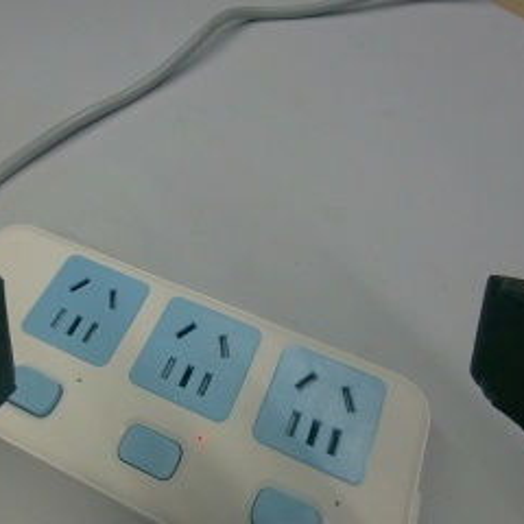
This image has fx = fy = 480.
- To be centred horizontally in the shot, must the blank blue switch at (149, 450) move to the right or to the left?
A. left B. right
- B
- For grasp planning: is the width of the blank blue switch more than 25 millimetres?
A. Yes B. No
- B
